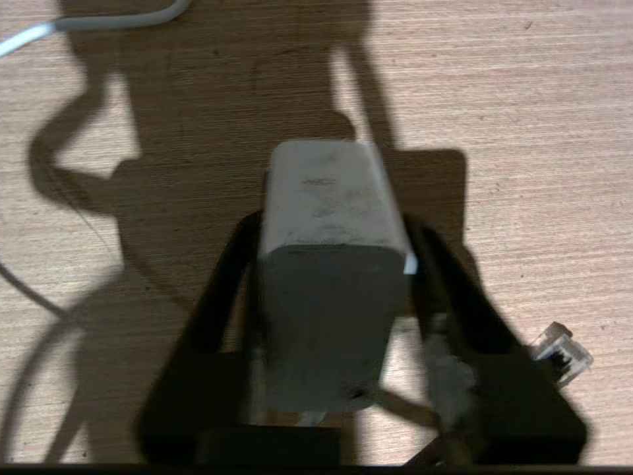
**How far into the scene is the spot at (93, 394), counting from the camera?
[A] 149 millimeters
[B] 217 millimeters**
[A]

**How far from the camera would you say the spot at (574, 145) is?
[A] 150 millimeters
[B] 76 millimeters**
[A]

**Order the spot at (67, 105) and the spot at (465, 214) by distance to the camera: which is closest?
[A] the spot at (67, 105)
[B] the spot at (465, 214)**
[A]

